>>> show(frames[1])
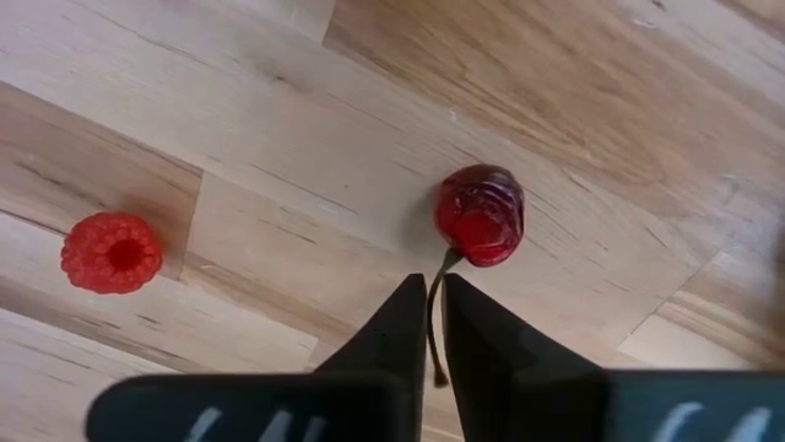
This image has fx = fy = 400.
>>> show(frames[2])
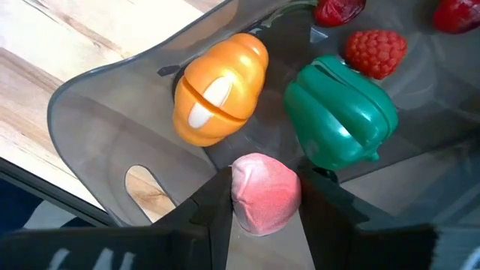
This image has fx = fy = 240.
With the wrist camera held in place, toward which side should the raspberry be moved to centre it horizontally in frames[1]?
right

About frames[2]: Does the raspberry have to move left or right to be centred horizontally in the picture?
left

